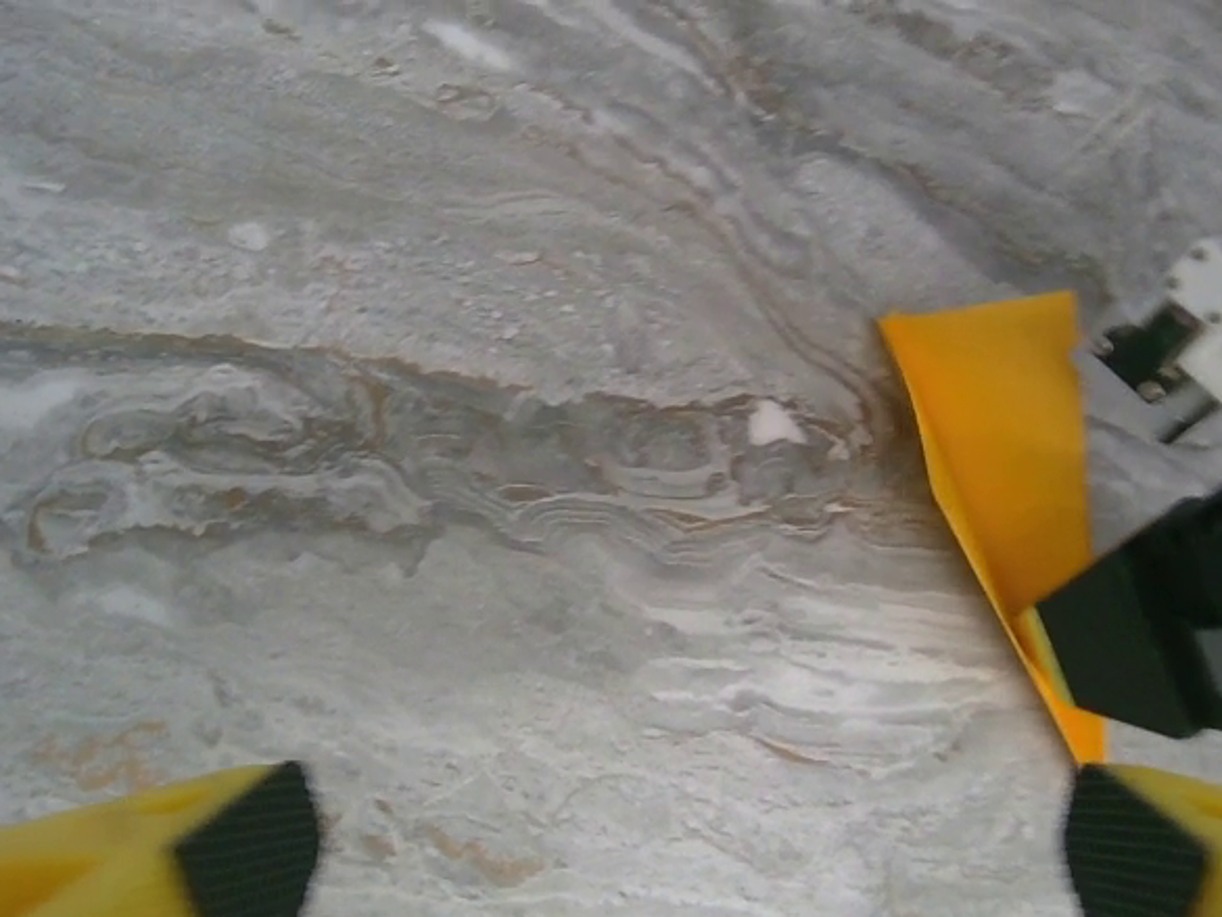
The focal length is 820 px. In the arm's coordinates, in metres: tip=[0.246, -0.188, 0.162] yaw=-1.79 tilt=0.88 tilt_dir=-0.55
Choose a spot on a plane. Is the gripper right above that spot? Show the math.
Plane: at (1001, 448)
Where the gripper would land: (494, 819)
Offset right in the image: about 0.180 m
Offset up in the image: about 0.133 m
Image right, in the arm's axes = (cos(yaw), sin(yaw)) = (cos(-1.79), sin(-1.79)) = (-0.217, -0.976)
Image up, in the arm's axes = (-sin(yaw), cos(yaw)) = (0.976, -0.217)
Move = offset right * image right + offset up * image up = 0.180 * (-0.217, -0.976) + 0.133 * (0.976, -0.217) = (0.091, -0.205) m
New position = tip + move = (0.246, -0.188) + (0.091, -0.205) = (0.337, -0.393) m
Distance to move = sqrt(0.091^2 + (-0.205)^2) = 0.224 m
Lined up (within 0.02 m)? 0.224 >= 0.02, so no
